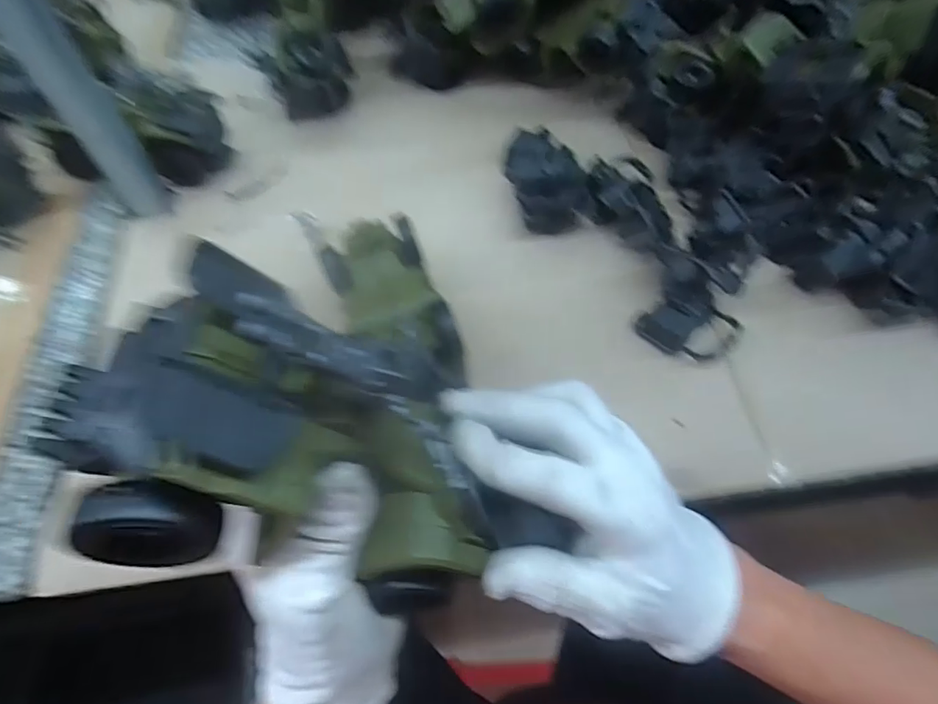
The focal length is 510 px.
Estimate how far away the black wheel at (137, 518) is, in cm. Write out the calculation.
Edges: (70, 525), (222, 525)
Real span ≈ 4.5 cm
Apparent span = 222 − 70 = 152 px
Depth = focal length × real span / apparent span = 510 × 4.5 / 152 = 15.1 cm
